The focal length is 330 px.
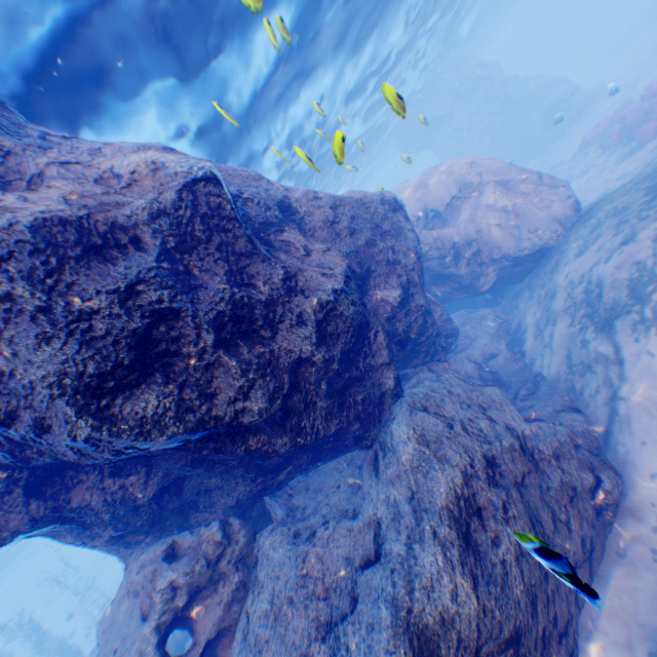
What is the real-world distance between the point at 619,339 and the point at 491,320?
17.6ft

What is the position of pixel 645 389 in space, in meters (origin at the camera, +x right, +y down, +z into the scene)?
(5.39, 1.04, 5.59)

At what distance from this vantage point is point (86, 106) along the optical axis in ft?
23.7

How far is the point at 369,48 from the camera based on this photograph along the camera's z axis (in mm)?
16844

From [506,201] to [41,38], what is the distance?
12459 millimetres

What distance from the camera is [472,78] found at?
31.2m

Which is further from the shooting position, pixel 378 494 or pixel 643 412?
pixel 643 412

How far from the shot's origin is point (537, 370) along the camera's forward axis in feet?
29.3

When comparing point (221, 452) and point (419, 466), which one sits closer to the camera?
point (221, 452)

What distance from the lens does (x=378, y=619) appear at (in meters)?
3.62

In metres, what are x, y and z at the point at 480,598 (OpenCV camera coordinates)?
(1.75, 3.10, 3.76)

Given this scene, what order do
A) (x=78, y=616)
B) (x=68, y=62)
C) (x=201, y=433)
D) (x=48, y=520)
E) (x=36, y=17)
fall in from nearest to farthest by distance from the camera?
1. (x=201, y=433)
2. (x=48, y=520)
3. (x=36, y=17)
4. (x=68, y=62)
5. (x=78, y=616)

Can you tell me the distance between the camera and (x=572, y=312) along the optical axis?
8.13m

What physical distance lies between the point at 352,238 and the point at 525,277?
25.0 ft

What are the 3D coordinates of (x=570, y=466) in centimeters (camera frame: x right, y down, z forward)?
(402, 230, 547)

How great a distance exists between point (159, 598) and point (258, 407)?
3622 mm

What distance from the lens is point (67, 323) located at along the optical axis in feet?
10.6

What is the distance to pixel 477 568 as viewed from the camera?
3.98m

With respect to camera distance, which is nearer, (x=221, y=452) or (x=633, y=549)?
(x=221, y=452)

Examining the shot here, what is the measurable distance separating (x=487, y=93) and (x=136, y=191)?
38239 mm

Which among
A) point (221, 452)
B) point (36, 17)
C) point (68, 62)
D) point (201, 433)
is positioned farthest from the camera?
point (68, 62)

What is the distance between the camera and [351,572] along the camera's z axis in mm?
4387

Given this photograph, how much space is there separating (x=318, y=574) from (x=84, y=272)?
482cm
